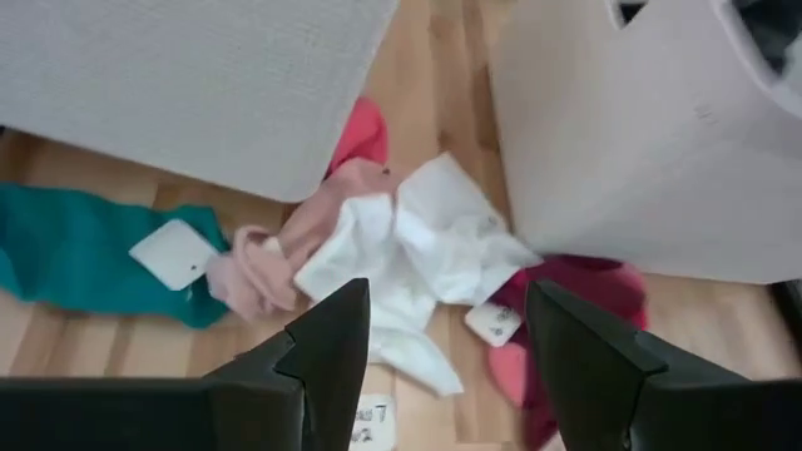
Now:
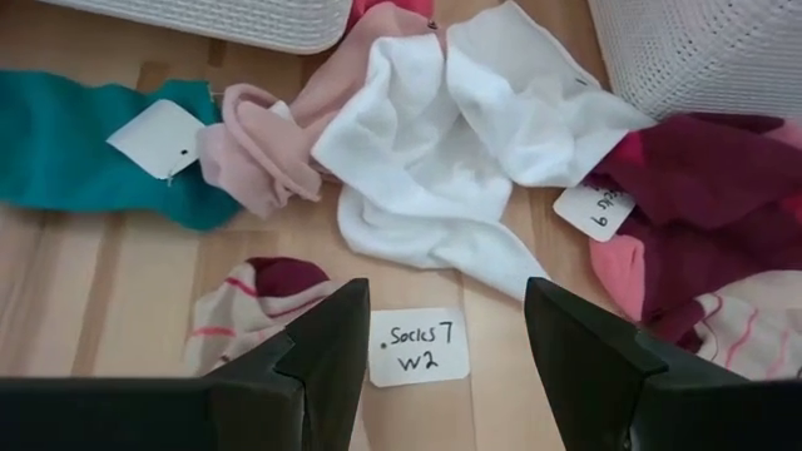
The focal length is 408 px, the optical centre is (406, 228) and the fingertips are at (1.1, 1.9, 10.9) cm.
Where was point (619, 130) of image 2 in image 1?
[513, 267]
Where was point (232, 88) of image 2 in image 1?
[242, 232]
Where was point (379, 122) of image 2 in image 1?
[345, 257]
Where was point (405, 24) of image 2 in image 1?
[367, 177]
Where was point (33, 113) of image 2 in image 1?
[70, 226]
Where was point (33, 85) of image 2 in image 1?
[72, 203]
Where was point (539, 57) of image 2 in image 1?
[463, 200]
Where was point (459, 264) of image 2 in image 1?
[393, 362]
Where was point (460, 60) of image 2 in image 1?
[405, 216]
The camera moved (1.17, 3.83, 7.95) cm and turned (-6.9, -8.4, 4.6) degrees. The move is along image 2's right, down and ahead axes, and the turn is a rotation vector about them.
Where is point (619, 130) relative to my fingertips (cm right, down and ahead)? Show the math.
In image 1: (513, 267)
Lens distortion: small
Corrected for the turn = (513, 267) rotated by (6.9, 8.4, -4.6) degrees = (581, 207)
Parallax in y = 207 − 130 = 77 px
Pixels from centre = 207 − 228 = -21 px
Depth = (focal length × move down − pixels from centre × move ahead) ÷ parallax = (408 × 3.83 − (-21) × 7.95) ÷ 77 = (1562.64 − (-166.95)) ÷ 77 = 1729.59 ÷ 77 = 22.5 cm
Right of the camera ≈ 11.9 cm
Down from the camera ≈ -5.4 cm
From the fingertips = (right, down, depth) − fingertips = (11.9, -5.4, 22.5) − (1.1, 1.9, 10.9) = (10.8, -7.3, 11.6) cm
Is that point where the fingertips would close? no
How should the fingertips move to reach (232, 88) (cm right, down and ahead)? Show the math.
In image 1: (242, 232)
Lens distortion: small
Corrected for the turn = (242, 232) rotated by (6.9, 8.4, -4.6) degrees = (306, 194)
Parallax in y = 194 − 88 = 106 px
Pixels from centre = 194 − 228 = -34 px
Depth = (focal length × move down − pixels from centre × move ahead) ÷ parallax = (408 × 3.83 − (-34) × 7.95) ÷ 106 = (1562.64 − (-270.3)) ÷ 106 = 1832.94 ÷ 106 = 17.3 cm
Right of the camera = (x − centre x) × depth ÷ focal length = (232 − 406) × 17.3 ÷ 408 = -7.4 cm
Down from the camera = (y − centre y) × depth ÷ focal length = (88 − 228) × 17.3 ÷ 408 = -5.9 cm
From the fingertips = (right, down, depth) − fingertips = (-7.4, -5.9, 17.3) − (1.1, 1.9, 10.9) = (-8.5, -7.8, 6.4) cm
Is that point where the fingertips would close? no
